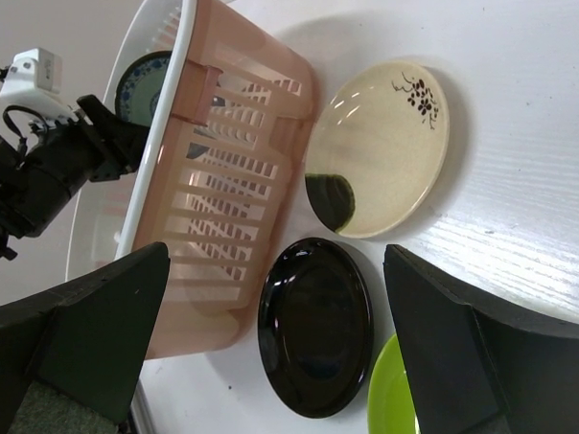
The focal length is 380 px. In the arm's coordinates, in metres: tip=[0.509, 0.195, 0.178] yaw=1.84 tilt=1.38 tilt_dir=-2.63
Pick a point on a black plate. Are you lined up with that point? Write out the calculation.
Black plate: at (315, 311)
Going straight down, the gripper lands at: (472, 291)
Error right in the picture ≈ -0.140 m
Error up in the picture ≈ -0.001 m
Picture right, in the arm's axes = (cos(yaw), sin(yaw)) = (cos(1.84), sin(1.84)) = (-0.266, 0.964)
Picture up, in the arm's axes = (-sin(yaw), cos(yaw)) = (-0.964, -0.266)
Move = error right × picture right + error up × picture up = -0.140 × (-0.266, 0.964) + (-0.001) × (-0.964, -0.266) = (0.038, -0.135) m
Goal = tip + move = (0.509, 0.195) + (0.038, -0.135) = (0.547, 0.060) m
Distance to move = √(0.038² + (-0.135)²) = 0.140 m
Lined up (within 0.02 m)? 0.140 ≥ 0.02, so no
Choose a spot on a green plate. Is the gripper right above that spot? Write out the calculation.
Green plate: at (392, 417)
Going straight down, the gripper lands at: (472, 291)
Error right in the picture ≈ -0.068 m
Error up in the picture ≈ -0.077 m
Picture right, in the arm's axes = (cos(yaw), sin(yaw)) = (cos(1.84), sin(1.84)) = (-0.266, 0.964)
Picture up, in the arm's axes = (-sin(yaw), cos(yaw)) = (-0.964, -0.266)
Move = error right × picture right + error up × picture up = -0.068 × (-0.266, 0.964) + (-0.077) × (-0.964, -0.266) = (0.092, -0.045) m
Goal = tip + move = (0.509, 0.195) + (0.092, -0.045) = (0.601, 0.150) m
Distance to move = √(0.092² + (-0.045)²) = 0.102 m
Lined up (within 0.02 m)? 0.102 ≥ 0.02, so no
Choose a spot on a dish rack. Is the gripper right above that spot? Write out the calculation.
Dish rack: at (239, 93)
Going straight down, the gripper lands at: (472, 291)
Error right in the picture ≈ -0.116 m
Error up in the picture ≈ 0.172 m
Picture right, in the arm's axes = (cos(yaw), sin(yaw)) = (cos(1.84), sin(1.84)) = (-0.266, 0.964)
Picture up, in the arm's axes = (-sin(yaw), cos(yaw)) = (-0.964, -0.266)
Move = error right × picture right + error up × picture up = -0.116 × (-0.266, 0.964) + 0.172 × (-0.964, -0.266) = (-0.135, -0.158) m
Goal = tip + move = (0.509, 0.195) + (-0.135, -0.158) = (0.374, 0.037) m
Distance to move = √((-0.135)² + (-0.158)²) = 0.208 m
Lined up (within 0.02 m)? 0.208 ≥ 0.02, so no
